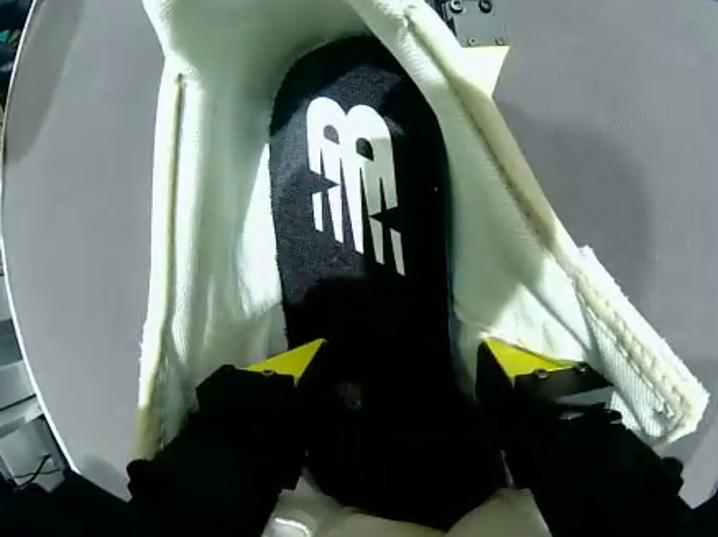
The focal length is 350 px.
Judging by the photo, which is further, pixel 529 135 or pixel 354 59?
pixel 529 135

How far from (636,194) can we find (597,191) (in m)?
0.03

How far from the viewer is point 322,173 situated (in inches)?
4.58

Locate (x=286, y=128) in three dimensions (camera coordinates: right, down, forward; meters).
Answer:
(-0.027, -0.049, 0.116)

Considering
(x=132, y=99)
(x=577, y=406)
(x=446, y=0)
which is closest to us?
(x=577, y=406)

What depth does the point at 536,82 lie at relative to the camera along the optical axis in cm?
13.1

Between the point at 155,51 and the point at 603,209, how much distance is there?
272 mm

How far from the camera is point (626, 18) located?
114mm

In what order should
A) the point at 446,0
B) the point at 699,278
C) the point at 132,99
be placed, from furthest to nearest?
the point at 132,99 → the point at 699,278 → the point at 446,0

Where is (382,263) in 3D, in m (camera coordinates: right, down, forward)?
(0.008, -0.002, 0.119)

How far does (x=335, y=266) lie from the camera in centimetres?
12.2

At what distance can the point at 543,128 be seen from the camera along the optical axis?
5.26 inches

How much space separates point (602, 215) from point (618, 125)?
1.92 inches

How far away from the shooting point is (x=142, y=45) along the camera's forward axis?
0.530ft

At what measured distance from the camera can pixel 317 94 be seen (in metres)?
0.11

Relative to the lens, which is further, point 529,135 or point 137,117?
point 137,117

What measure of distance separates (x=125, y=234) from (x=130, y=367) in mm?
85

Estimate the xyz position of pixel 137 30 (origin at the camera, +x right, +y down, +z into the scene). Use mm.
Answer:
(-162, -152, 161)

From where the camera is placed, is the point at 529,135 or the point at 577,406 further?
the point at 529,135

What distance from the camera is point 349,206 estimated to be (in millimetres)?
117

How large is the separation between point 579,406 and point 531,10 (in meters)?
0.18

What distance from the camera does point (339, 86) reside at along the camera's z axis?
110 millimetres

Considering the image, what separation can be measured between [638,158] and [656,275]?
0.204ft
